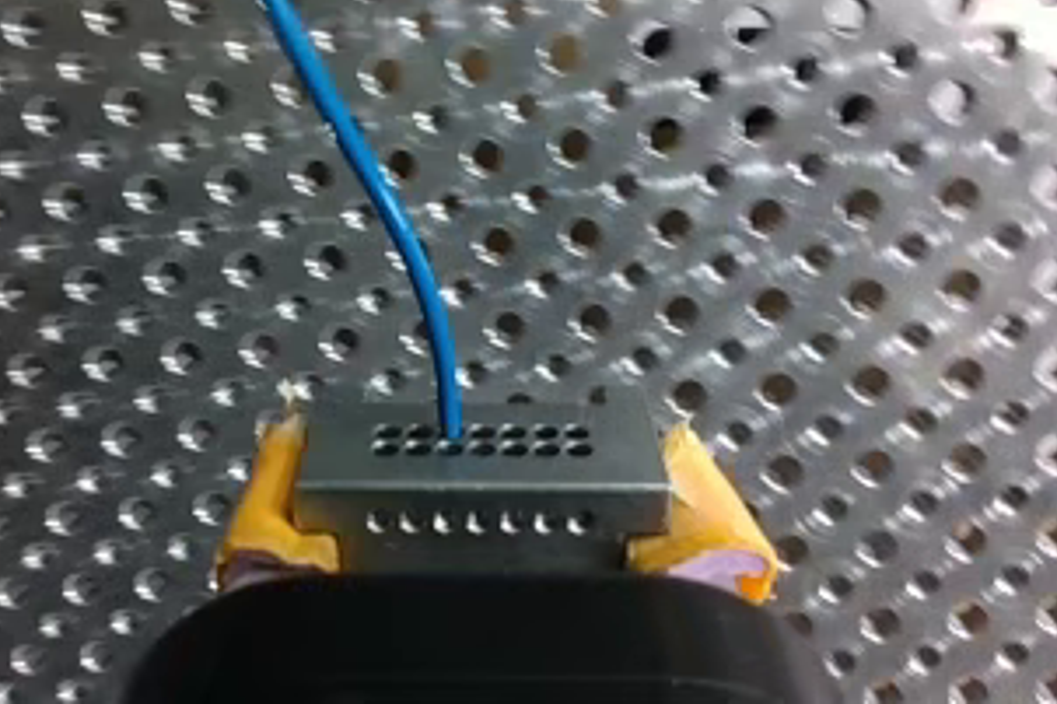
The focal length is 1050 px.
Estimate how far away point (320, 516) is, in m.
0.126
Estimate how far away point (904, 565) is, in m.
0.250
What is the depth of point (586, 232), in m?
0.241
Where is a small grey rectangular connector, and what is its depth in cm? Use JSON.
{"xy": [530, 495], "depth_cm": 12.4}
